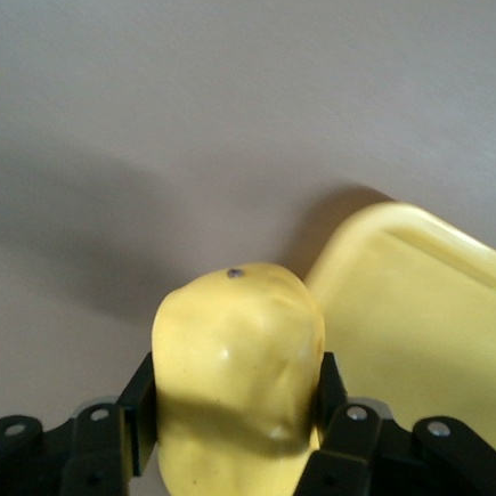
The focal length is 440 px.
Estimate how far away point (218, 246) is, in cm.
24.8
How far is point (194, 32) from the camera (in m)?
0.215
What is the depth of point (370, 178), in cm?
24.0
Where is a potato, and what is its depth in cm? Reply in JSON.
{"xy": [234, 377], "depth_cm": 12.3}
